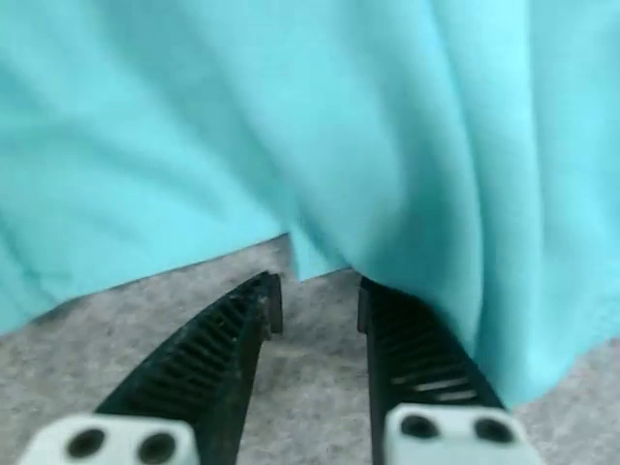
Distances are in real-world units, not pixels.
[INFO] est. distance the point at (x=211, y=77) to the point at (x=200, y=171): 2.4 cm
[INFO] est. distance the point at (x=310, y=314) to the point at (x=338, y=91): 6.7 cm
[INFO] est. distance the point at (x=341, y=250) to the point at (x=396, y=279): 1.7 cm
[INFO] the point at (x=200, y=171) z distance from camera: 11.3 cm
